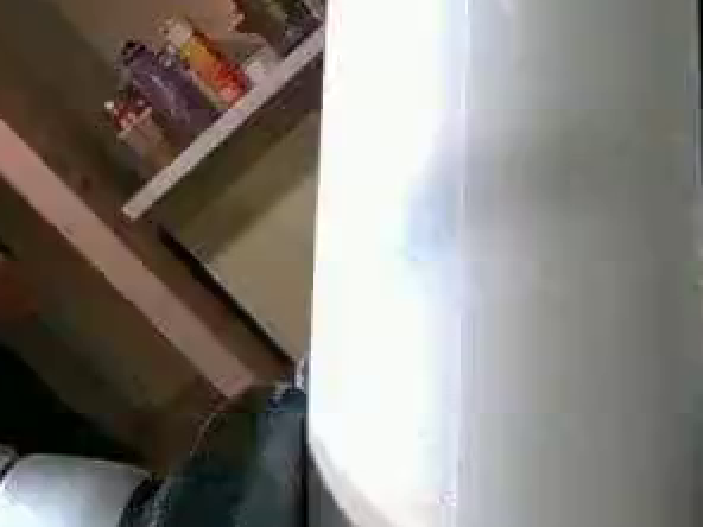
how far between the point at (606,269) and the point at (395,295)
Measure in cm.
2.0 centimetres
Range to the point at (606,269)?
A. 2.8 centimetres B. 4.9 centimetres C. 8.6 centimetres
C. 8.6 centimetres
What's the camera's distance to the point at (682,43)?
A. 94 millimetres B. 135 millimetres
A. 94 millimetres
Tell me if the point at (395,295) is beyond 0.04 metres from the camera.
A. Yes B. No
A. Yes
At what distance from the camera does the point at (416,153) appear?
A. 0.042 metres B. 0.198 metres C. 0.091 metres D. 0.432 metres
C. 0.091 metres
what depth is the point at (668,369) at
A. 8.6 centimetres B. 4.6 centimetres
A. 8.6 centimetres
